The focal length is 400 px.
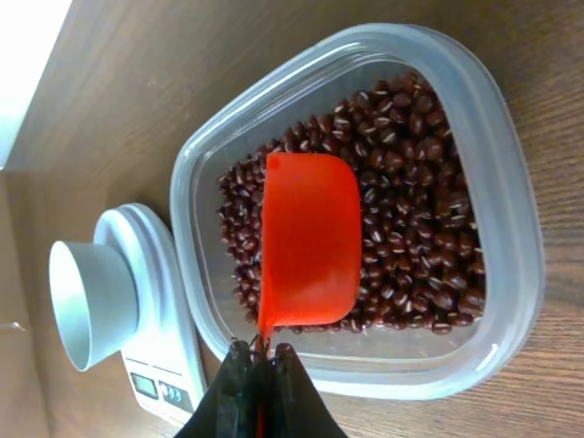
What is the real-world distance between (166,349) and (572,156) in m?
0.331

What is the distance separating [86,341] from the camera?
1.240ft

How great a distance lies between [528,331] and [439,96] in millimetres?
65

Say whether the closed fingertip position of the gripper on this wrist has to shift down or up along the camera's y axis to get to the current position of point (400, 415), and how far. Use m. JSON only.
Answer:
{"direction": "down", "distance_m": 0.070}

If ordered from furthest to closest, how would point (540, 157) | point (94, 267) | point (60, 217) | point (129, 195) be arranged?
1. point (60, 217)
2. point (129, 195)
3. point (94, 267)
4. point (540, 157)

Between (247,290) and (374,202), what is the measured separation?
0.091 meters

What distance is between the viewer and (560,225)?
0.154m

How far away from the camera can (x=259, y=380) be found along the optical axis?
0.249 feet

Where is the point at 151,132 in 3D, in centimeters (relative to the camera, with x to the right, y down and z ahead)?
(-13.8, -8.6, 38.0)

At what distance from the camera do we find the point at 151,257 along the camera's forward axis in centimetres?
33.6

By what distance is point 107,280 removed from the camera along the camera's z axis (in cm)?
32.7

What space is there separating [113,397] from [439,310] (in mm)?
560

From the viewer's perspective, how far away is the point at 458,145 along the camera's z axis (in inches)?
4.05

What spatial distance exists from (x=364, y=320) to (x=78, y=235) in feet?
1.822

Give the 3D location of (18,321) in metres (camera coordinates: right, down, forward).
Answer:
(-0.713, 0.268, 0.983)

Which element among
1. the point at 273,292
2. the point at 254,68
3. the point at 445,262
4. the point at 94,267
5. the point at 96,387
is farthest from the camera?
the point at 96,387

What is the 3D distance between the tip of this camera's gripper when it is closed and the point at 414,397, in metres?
0.054

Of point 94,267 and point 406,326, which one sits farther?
point 94,267

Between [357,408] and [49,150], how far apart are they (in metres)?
0.663

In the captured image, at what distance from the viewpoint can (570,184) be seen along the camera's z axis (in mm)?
150

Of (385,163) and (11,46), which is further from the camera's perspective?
(11,46)

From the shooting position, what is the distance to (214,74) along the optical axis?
0.298 metres

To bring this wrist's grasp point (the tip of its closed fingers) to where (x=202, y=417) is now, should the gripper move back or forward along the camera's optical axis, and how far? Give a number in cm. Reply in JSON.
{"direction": "back", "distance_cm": 3.6}

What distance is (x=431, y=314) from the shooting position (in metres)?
0.143

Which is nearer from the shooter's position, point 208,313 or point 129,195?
point 208,313

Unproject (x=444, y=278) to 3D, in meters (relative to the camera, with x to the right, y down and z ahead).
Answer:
(0.052, 0.020, 0.137)

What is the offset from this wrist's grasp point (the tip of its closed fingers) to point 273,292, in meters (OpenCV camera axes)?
(0.001, -0.016, 0.004)
